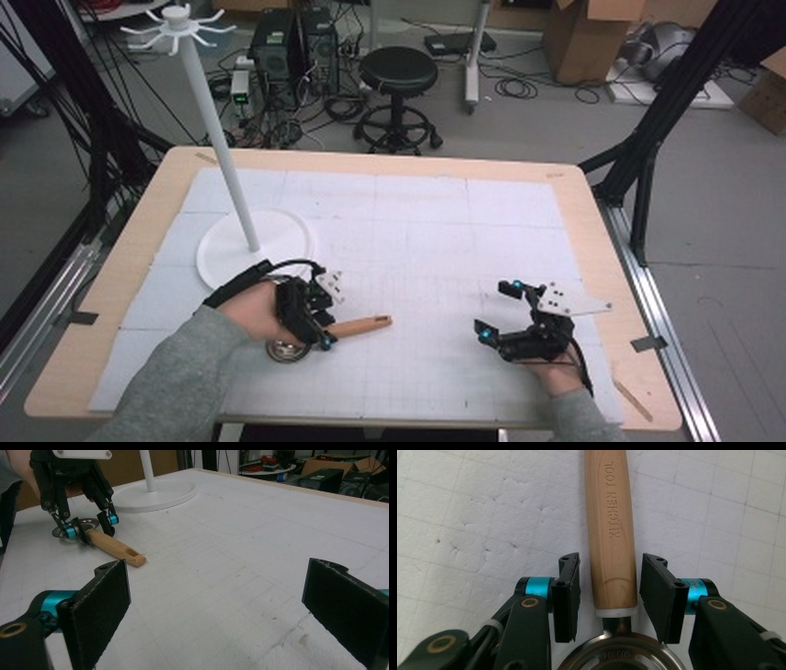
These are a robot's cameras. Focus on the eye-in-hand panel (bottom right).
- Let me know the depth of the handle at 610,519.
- The depth is 0.097 m.
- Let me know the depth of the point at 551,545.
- The depth is 0.109 m.
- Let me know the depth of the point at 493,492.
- The depth is 0.108 m.
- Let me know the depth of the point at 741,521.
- The depth is 0.122 m.
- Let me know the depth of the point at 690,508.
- The depth is 0.119 m.
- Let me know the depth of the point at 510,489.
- The depth is 0.109 m.
